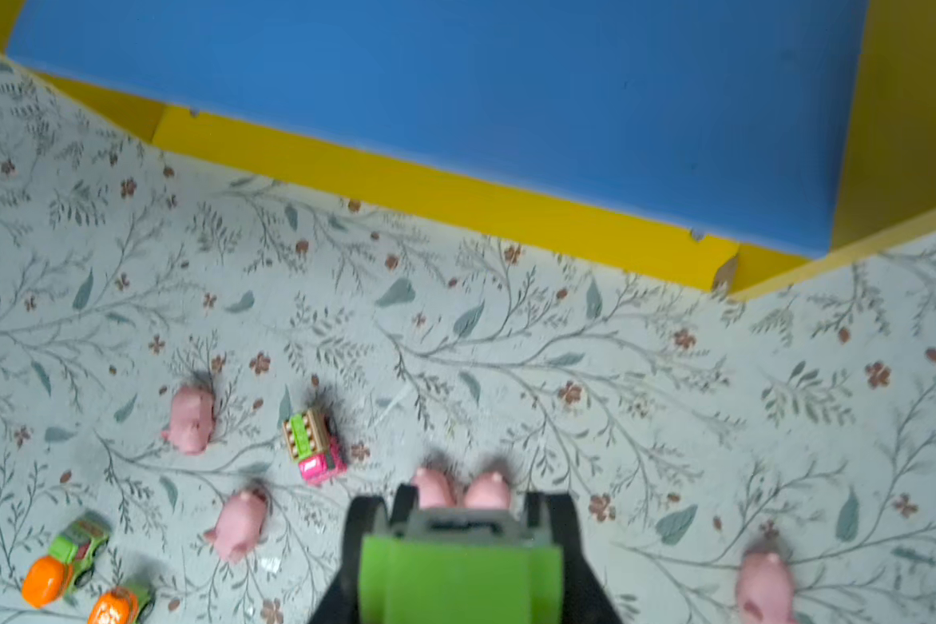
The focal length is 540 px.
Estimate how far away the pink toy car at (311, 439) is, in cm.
36.2
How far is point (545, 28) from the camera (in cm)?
29.4
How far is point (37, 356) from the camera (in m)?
0.46
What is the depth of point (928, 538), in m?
0.35
